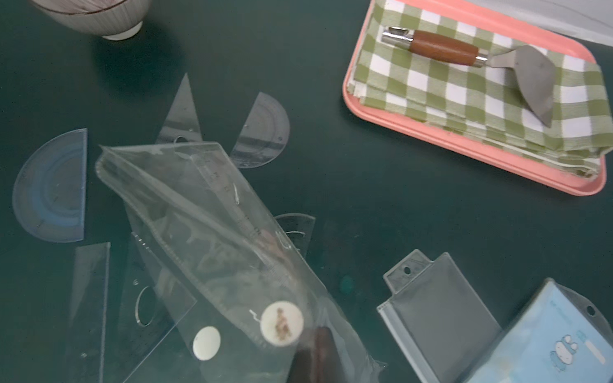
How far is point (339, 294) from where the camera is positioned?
0.830 ft

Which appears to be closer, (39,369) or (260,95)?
(39,369)

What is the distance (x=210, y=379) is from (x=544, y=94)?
1.502ft

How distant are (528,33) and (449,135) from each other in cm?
20.4

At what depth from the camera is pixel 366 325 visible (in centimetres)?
24.7

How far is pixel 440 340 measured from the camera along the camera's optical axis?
24.7 cm

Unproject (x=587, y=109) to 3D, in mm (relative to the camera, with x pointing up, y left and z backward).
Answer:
(92, -338, -322)

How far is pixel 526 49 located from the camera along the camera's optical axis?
0.336 metres

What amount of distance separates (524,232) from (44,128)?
0.504 m

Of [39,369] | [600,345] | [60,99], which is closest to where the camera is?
[39,369]

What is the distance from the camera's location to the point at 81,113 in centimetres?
29.1

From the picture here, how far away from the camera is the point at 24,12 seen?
0.326m

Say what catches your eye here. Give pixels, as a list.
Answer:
- ruler (227, 191)
- pouch (208, 246)

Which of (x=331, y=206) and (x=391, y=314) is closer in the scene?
(x=391, y=314)

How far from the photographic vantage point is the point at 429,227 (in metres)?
0.282

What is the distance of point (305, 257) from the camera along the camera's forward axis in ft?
0.857

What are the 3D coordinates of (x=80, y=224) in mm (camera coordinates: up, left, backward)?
(-27, 203, -255)

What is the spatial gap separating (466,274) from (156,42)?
416 mm
